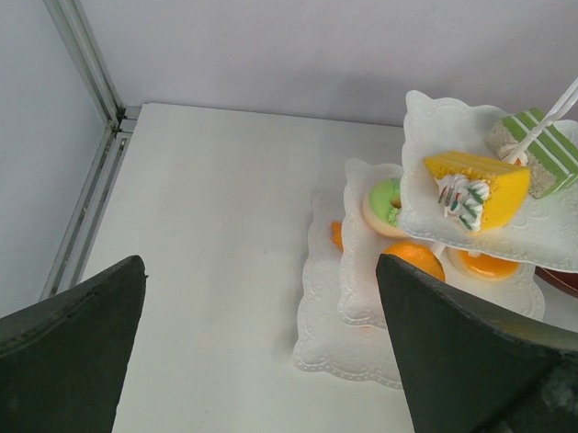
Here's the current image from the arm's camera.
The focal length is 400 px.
[request] To approach the orange round at (413, 252), should a gripper at the image's centre head left or right in the picture?
[reply] Right.
[request] Dragging both straight at the camera, does the yellow slice at (505, 176) reach it before the orange round at (413, 252)?
[reply] Yes.
[request] To move the view from the orange round at (413, 252) over to the yellow slice at (505, 176), should the frame pan right or left?
[reply] Right.
